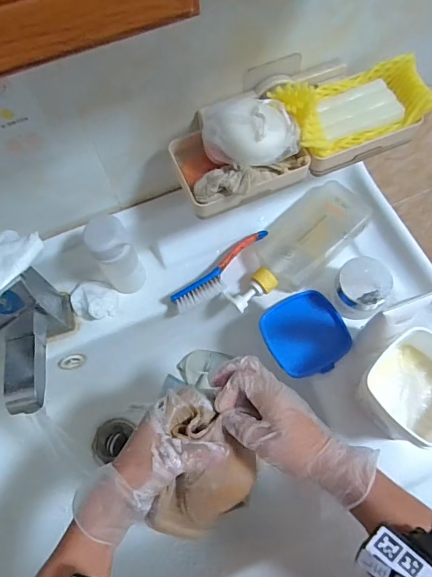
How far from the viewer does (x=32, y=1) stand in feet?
0.60

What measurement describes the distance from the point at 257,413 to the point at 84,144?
31.1 centimetres

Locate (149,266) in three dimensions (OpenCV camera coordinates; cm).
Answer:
(-8.9, -2.9, 58.2)

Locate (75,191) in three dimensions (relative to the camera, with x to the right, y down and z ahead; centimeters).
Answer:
(-15.9, -10.9, 48.7)

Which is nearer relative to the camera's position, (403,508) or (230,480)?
(403,508)

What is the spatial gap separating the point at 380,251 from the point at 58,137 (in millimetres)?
402

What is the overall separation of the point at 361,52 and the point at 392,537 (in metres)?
0.46

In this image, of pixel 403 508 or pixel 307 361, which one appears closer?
pixel 403 508

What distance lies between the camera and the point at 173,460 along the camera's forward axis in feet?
1.27

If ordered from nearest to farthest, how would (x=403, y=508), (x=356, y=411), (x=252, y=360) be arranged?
1. (x=403, y=508)
2. (x=252, y=360)
3. (x=356, y=411)

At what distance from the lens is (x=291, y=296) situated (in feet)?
1.81

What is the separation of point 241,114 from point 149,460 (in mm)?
327

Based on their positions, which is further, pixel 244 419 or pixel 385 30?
pixel 385 30

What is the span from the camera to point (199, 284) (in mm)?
544

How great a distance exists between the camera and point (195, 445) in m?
0.40

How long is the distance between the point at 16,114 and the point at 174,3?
0.752 ft

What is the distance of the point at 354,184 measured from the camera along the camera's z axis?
56.2 centimetres

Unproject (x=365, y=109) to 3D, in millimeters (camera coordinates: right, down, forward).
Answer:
(154, -184, 442)

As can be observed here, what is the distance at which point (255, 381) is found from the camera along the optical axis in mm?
403

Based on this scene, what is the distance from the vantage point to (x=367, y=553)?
1.011 feet

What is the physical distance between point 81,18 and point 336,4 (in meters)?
0.32

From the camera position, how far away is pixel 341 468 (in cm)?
36.6

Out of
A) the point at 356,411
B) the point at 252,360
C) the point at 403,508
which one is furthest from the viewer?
the point at 356,411
